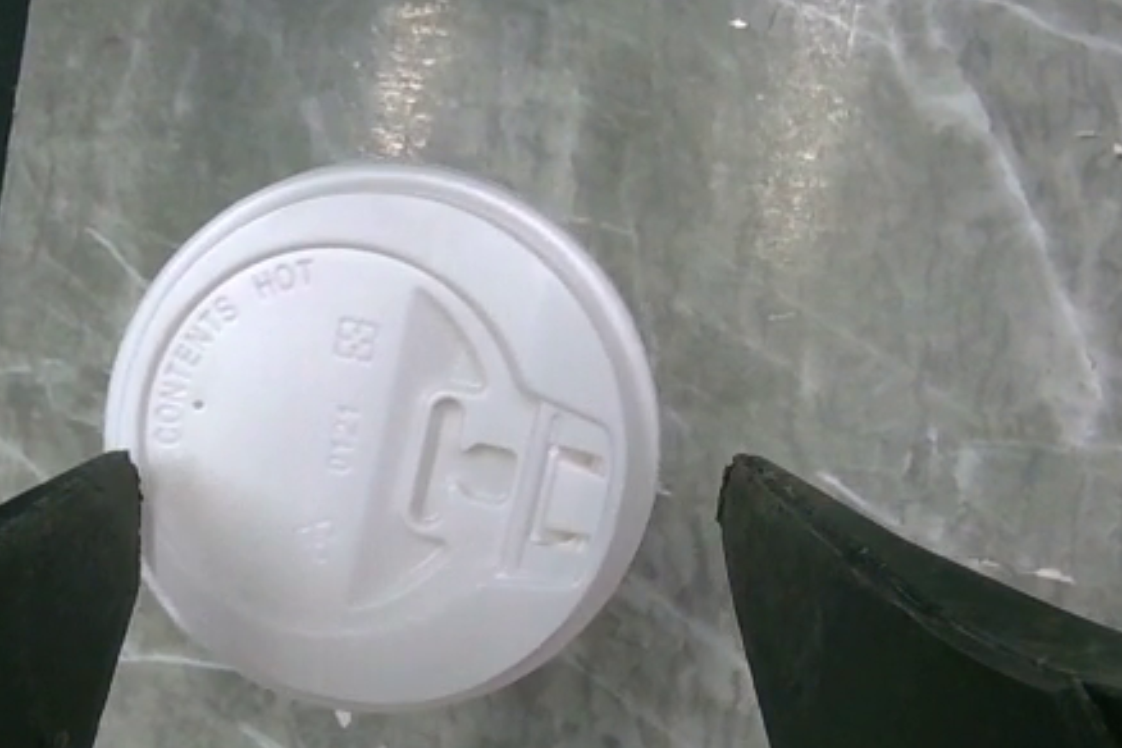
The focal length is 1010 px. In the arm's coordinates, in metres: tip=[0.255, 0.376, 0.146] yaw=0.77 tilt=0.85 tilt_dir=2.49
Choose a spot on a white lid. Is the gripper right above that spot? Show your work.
White lid: at (385, 398)
Spot straight below the gripper: (434, 475)
Error right in the image ≈ -0.008 m
Error up in the image ≈ 0.012 m
Image right, in the arm's axes = (cos(yaw), sin(yaw)) = (cos(0.77), sin(0.77)) = (0.718, 0.696)
Image up, in the arm's axes = (-sin(yaw), cos(yaw)) = (-0.696, 0.718)
Move = error right × image right + error up × image up = -0.008 × (0.718, 0.696) + 0.012 × (-0.696, 0.718) = (-0.014, 0.003) m
Target = tip + move = (0.255, 0.376) + (-0.014, 0.003) = (0.241, 0.379) m
Distance to move = √((-0.014)² + 0.003²) = 0.014 m
Lined up (within 0.02 m)? 0.014 < 0.02, so yes
